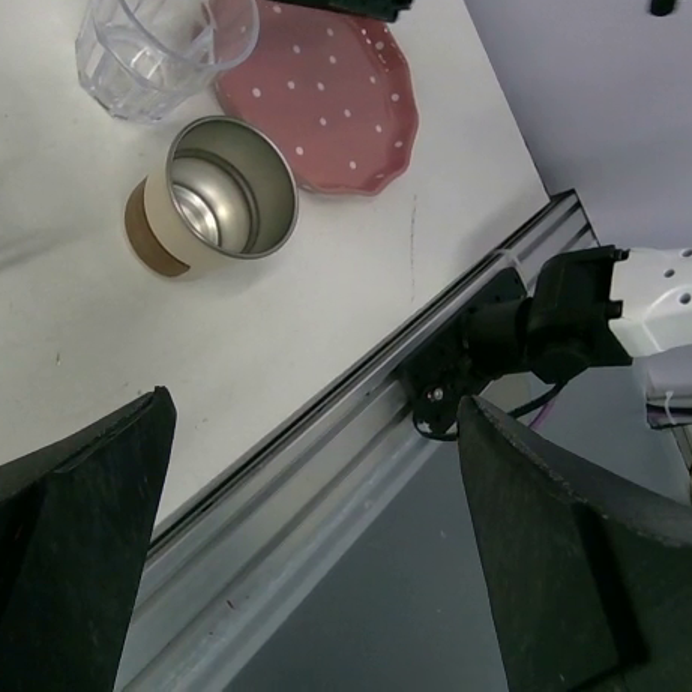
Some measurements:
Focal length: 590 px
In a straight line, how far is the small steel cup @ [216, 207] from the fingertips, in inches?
Approx. 10.1 in
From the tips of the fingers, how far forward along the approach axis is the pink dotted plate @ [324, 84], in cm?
Approx. 36.4 cm
